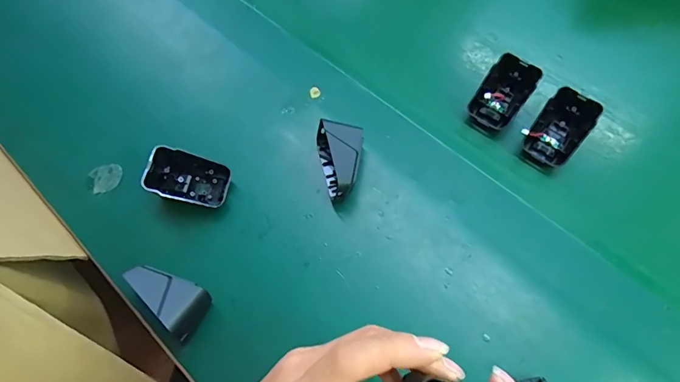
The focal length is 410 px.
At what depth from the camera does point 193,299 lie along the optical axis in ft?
1.053

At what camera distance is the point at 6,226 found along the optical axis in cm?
67.3

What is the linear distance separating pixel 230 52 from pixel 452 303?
340 millimetres

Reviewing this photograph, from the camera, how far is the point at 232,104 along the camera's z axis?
1.425 ft

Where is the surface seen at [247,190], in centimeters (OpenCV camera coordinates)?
(-8.8, 0.0, 39.7)

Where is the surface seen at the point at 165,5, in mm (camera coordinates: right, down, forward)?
(-199, -212, 473)

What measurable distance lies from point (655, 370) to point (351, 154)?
0.946 ft

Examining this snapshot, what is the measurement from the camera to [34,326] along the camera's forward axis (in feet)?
1.068

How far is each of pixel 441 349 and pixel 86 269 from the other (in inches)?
13.54

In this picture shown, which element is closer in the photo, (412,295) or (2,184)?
(412,295)

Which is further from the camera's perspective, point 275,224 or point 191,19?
point 191,19

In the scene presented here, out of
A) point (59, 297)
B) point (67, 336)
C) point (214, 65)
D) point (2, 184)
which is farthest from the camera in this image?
point (2, 184)

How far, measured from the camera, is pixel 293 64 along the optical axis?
1.423 ft

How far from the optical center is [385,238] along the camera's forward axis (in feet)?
1.176

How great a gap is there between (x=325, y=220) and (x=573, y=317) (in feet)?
0.709

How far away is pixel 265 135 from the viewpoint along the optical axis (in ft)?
1.356

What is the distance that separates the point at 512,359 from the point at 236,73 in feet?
1.221

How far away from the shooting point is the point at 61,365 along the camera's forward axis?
13.48 inches

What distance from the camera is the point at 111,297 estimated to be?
41.7 centimetres

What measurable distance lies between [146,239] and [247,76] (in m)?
0.193

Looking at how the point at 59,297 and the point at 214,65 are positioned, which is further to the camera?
the point at 214,65

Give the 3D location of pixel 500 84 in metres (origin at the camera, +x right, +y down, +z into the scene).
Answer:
(0.157, -0.104, 0.407)

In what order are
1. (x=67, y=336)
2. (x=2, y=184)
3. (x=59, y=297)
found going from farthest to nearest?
(x=2, y=184) > (x=59, y=297) > (x=67, y=336)
